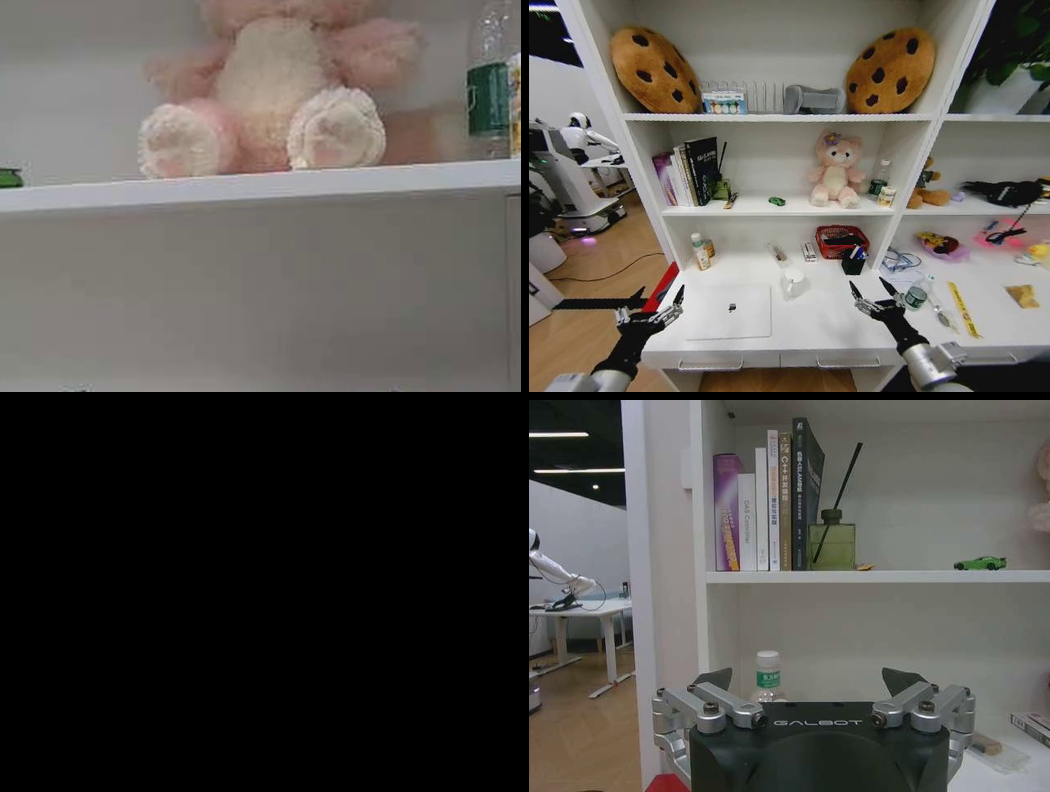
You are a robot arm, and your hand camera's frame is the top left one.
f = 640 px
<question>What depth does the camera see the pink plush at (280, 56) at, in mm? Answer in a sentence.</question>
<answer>Seen from the camera, the pink plush at (280, 56) lies at a depth of 579 mm.</answer>
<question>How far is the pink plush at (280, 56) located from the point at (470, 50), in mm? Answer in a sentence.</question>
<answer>Taking depth into account, the pink plush at (280, 56) and the point at (470, 50) are 160 mm apart.</answer>
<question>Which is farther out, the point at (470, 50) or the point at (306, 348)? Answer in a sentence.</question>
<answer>Given the point at (470, 50) and the point at (306, 348), the farther one from the lens is the point at (306, 348).</answer>
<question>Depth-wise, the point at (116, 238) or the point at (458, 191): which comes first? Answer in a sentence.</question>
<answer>Of the point at (116, 238) and the point at (458, 191), nearest the camera position is the point at (458, 191).</answer>
